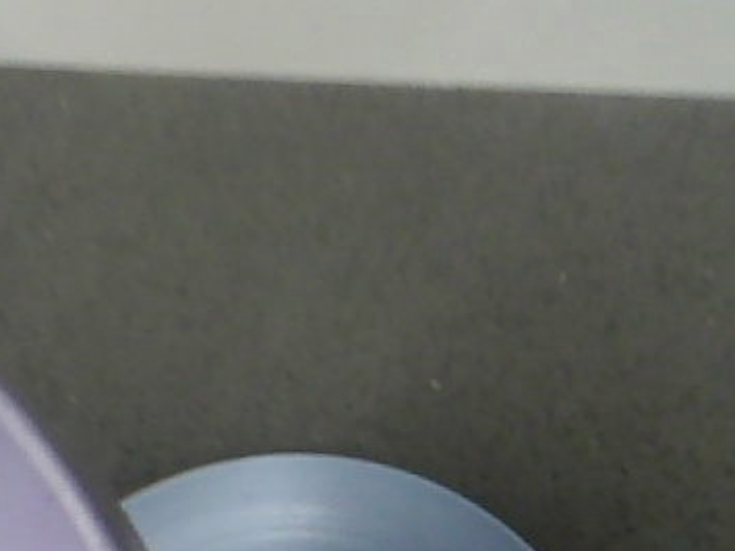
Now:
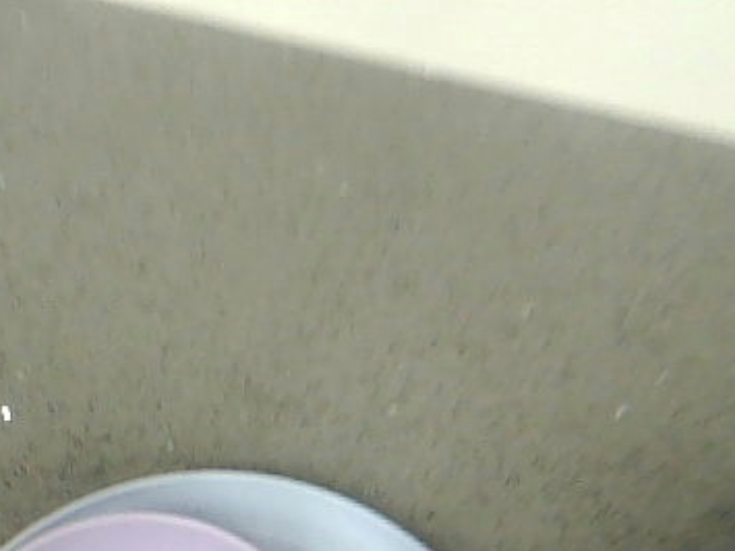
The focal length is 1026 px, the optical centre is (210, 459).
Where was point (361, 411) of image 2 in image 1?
[403, 389]
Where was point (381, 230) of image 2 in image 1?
[411, 227]
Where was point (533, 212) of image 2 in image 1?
[560, 189]
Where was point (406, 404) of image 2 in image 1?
[449, 378]
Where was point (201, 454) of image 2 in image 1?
[249, 448]
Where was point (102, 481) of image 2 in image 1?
[155, 483]
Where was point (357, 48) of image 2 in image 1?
[373, 74]
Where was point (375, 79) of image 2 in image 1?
[394, 97]
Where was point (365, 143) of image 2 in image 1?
[388, 154]
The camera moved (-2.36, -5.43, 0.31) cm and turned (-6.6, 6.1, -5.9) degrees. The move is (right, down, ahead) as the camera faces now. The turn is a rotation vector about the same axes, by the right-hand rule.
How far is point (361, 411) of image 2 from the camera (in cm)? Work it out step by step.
Match in image 1: (403, 389)
Lens distortion: small
Without the rotation = (403, 389) rotated by (6.6, -6.1, 5.9) degrees = (306, 286)
Parallax in y = 286 - 411 = -125 px
Pixels from centre = 286 - 459 = -173 px
Depth = (focal length · move down - pixels from centre · move ahead) / parallax = (1026 · (-5.43) - (-173) · 0.31) / (-125) = (-5571.18 - (-53.63)) / (-125) = -5517.55 / (-125) = 44.1 cm
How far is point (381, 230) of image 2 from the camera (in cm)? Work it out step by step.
Match in image 1: (411, 227)
Lens distortion: small
Without the rotation = (411, 227) rotated by (6.6, -6.1, 5.9) degrees = (333, 121)
Parallax in y = 121 - 230 = -109 px
Pixels from centre = 121 - 459 = -338 px
Depth = (focal length · move down - pixels from centre · move ahead) / parallax = (1026 · (-5.43) - (-338) · 0.31) / (-109) = (-5571.18 - (-104.78)) / (-109) = -5466.4 / (-109) = 50.2 cm
